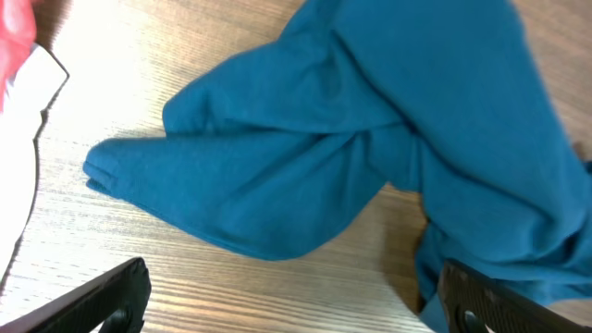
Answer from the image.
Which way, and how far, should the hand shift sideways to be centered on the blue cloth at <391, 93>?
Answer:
0.076 m to the right
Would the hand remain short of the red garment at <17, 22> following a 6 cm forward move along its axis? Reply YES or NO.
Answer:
YES
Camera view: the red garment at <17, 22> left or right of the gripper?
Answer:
Left
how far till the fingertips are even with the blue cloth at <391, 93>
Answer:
Around 0.168 m
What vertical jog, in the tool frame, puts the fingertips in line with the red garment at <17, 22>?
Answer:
0.071 m up
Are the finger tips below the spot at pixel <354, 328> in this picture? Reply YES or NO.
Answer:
NO
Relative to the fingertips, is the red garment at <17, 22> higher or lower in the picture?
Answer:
Higher
